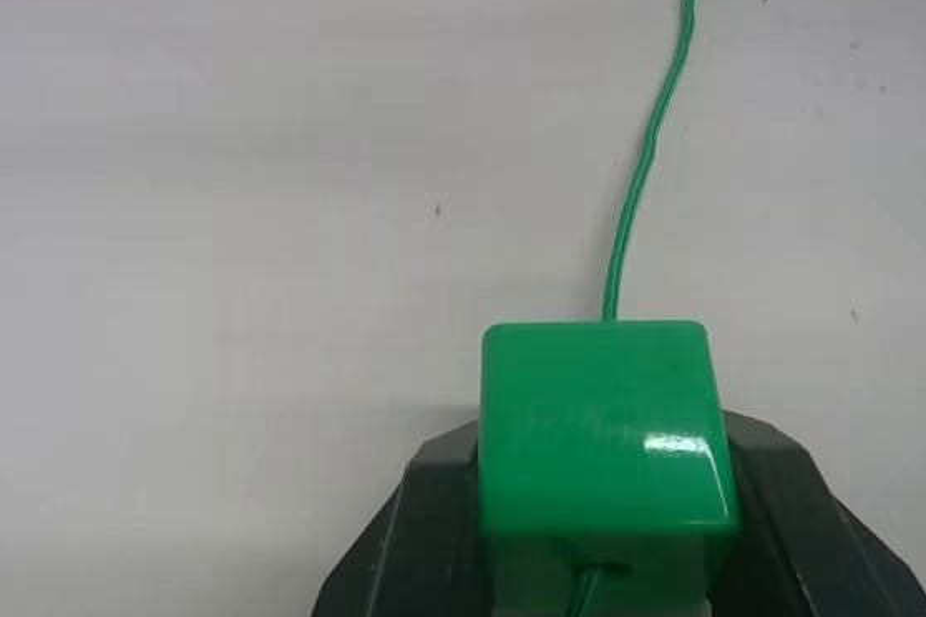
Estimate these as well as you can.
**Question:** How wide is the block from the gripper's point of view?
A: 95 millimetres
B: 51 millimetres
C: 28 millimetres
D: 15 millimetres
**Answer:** C

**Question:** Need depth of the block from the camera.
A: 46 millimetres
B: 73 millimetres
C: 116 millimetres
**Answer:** B

